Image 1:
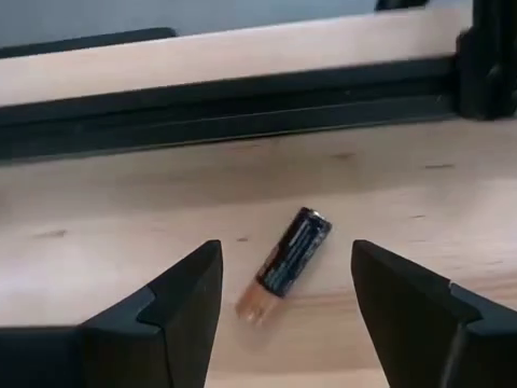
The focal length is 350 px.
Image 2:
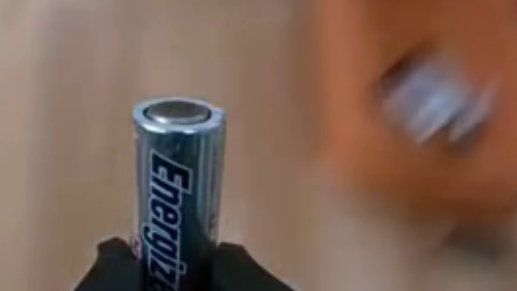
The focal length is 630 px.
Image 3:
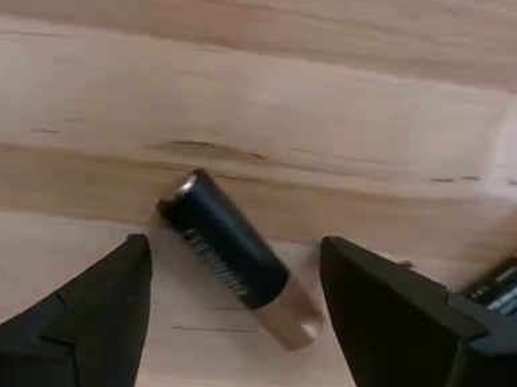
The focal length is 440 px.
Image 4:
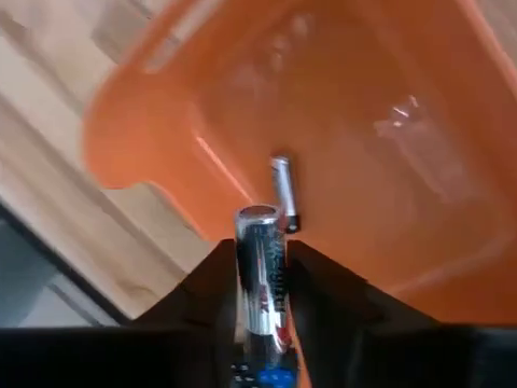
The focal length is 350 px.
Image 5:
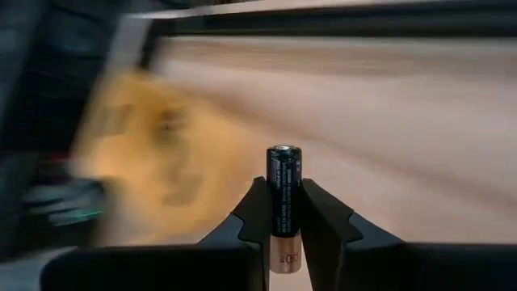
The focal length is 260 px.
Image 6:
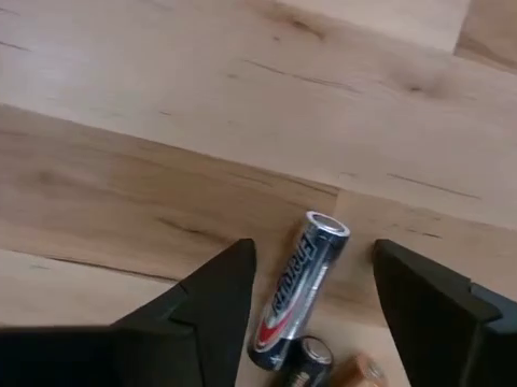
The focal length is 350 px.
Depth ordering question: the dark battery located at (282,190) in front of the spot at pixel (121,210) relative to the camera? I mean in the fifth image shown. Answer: yep
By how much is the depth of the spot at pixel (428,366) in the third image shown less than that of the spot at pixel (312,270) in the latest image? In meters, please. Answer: 0.026 m
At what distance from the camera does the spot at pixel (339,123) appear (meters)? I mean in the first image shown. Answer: 0.133 m
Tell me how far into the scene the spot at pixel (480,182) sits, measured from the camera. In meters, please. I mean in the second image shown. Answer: 0.371 m
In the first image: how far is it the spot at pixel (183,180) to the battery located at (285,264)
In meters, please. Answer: 0.054 m
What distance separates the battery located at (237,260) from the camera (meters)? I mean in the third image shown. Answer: 0.099 m
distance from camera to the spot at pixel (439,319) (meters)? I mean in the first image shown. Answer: 0.063 m
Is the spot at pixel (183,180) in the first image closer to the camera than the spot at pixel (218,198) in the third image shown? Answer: nope
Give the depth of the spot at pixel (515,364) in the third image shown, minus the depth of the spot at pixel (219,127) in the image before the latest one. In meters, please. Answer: -0.210 m
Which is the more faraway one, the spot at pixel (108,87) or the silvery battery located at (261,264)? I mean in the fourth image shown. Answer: the spot at pixel (108,87)
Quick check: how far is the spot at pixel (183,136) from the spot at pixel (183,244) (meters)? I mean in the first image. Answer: 0.044 m
